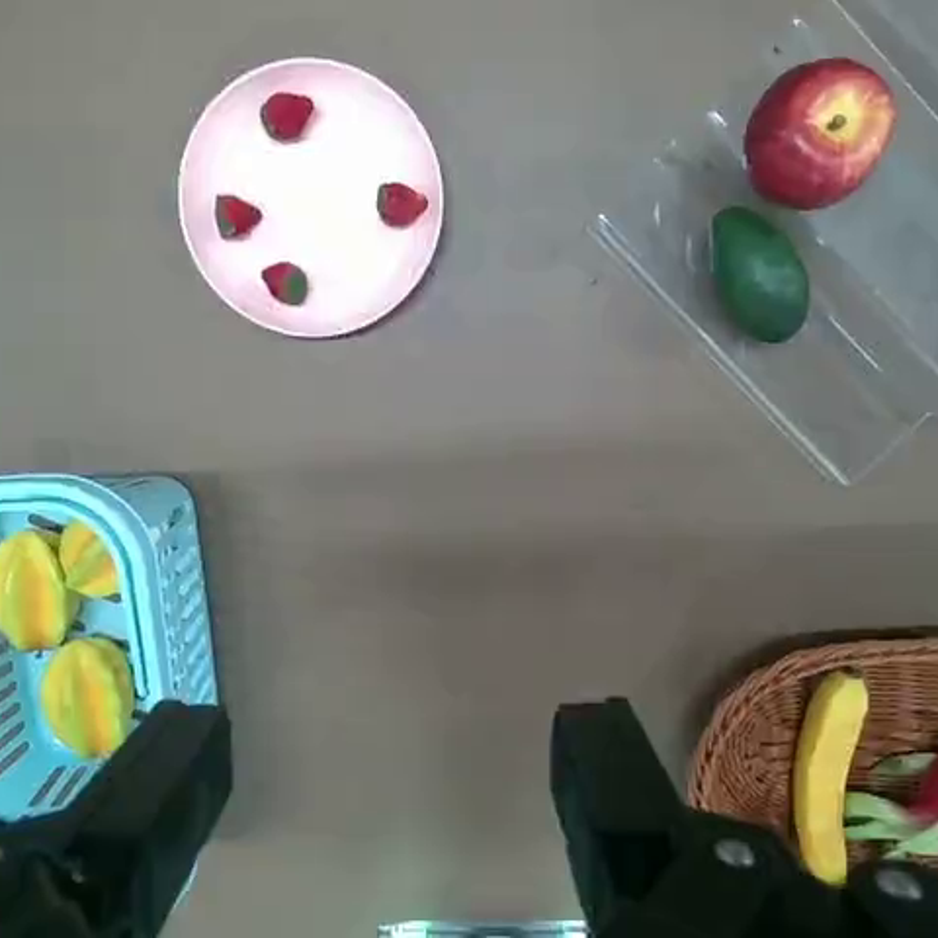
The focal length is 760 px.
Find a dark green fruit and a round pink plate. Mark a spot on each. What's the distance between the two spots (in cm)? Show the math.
Dark green fruit: pixel (759, 272), depth ≈ 50.4 cm
Round pink plate: pixel (315, 184), depth ≈ 57.1 cm
Difference across the image ≈ 32.0 cm
Depth difference = 57.1 − 50.4 = 6.7 cm
Straight-line distance = √(difference across the image² + depth difference²) = √(32.0² + 6.7²) = 32.7 cm
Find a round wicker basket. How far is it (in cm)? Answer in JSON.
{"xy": [929, 682], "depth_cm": 63.7}
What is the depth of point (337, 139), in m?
0.563
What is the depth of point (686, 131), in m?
0.561
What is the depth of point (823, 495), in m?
0.617
